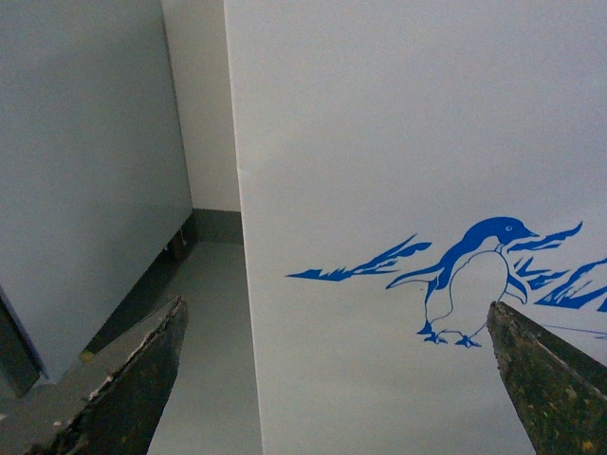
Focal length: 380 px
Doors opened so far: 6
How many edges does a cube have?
A cube has 12 edges.
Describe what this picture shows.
Two dark gripper fingers are in front of a large white panel with a penguin drawing on it, with a grey floor and another pale panel to the left.
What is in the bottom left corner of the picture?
A dark gripper finger
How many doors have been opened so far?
6 doors
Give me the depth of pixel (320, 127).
roughly 250 mm
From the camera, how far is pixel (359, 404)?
roughly 388 mm
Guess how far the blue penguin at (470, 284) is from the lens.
roughly 295 mm
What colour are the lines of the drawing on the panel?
Blue
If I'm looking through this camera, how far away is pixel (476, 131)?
roughly 236 mm
